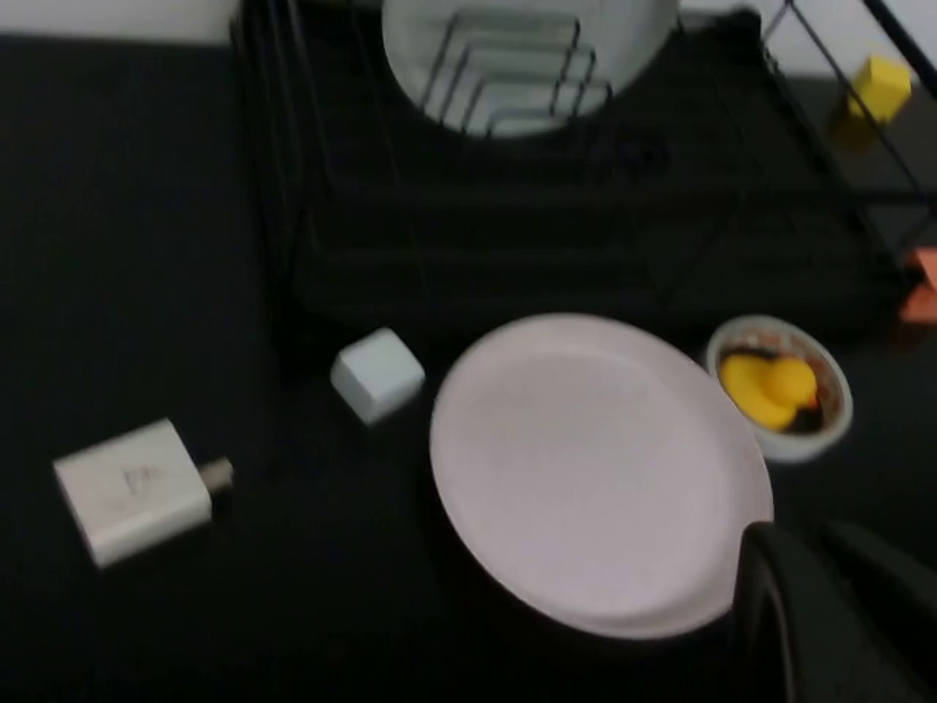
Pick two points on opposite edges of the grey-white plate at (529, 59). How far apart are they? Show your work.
Real span ≈ 16.6 cm
Edges: (390, 68), (646, 68)
Apparent span = 646 - 390 = 256 px
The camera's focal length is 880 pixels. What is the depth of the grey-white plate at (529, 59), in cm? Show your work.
Distance from the camera = focal length · real span / apparent span = 880 · 16.6 / 256 = 57.1 cm
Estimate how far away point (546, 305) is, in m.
0.525
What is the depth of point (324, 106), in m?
0.603
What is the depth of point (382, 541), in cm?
43.3
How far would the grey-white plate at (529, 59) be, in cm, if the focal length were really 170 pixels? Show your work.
Distance from the camera = focal length · real span / apparent span = 170 · 16.6 / 256 = 11.0 cm
